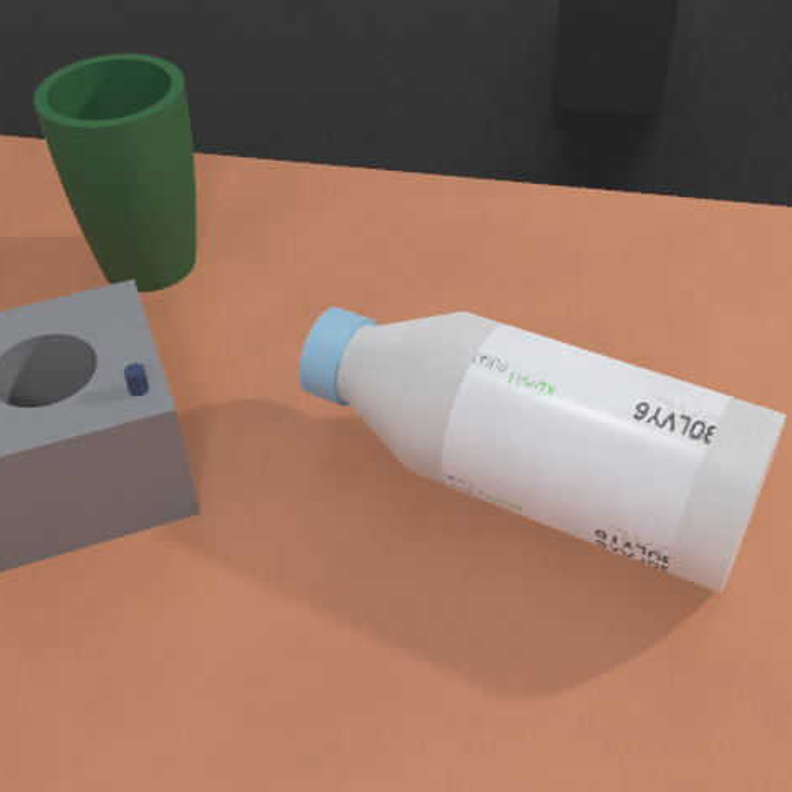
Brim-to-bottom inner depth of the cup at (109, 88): 0.074 meters
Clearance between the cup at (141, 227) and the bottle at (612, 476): 0.087 meters
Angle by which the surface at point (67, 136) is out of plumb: 1 degree
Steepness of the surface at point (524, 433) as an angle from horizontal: 49 degrees
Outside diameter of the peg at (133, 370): 0.006 meters
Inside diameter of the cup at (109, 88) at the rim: 0.045 meters
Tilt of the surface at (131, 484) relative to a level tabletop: 90 degrees
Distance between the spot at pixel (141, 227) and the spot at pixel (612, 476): 0.202 meters
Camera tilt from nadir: 45 degrees
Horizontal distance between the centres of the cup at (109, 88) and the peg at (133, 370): 0.127 meters
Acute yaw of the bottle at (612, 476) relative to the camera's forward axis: 60 degrees
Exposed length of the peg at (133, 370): 0.008 meters
